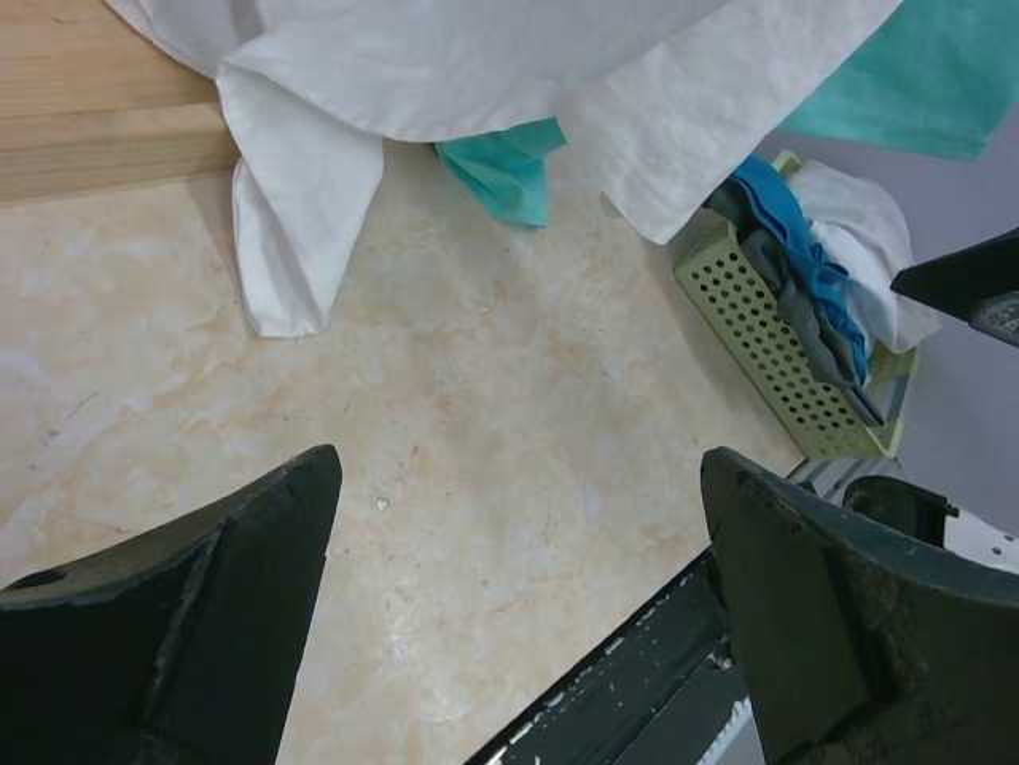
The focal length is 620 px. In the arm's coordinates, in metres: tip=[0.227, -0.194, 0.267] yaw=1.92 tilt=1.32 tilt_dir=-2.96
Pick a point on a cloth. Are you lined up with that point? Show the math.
Cloth: at (929, 86)
Where the gripper would land if lowered vertically: (278, 566)
Error right in the image ≈ 0.256 m
Error up in the image ≈ 0.250 m
Image right, in the arm's axes = (cos(yaw), sin(yaw)) = (cos(1.92), sin(1.92)) = (-0.342, 0.940)
Image up, in the arm's axes = (-sin(yaw), cos(yaw)) = (-0.940, -0.342)
Move = error right · image right + error up · image up = 0.256 · (-0.342, 0.940) + 0.250 · (-0.940, -0.342) = (-0.323, 0.155) m
Goal = tip + move = (0.227, -0.194) + (-0.323, 0.155) = (-0.096, -0.039) m
Distance to move = √((-0.323)² + 0.155²) = 0.358 m
Lined up (within 0.02 m)? 0.358 ≥ 0.02, so no
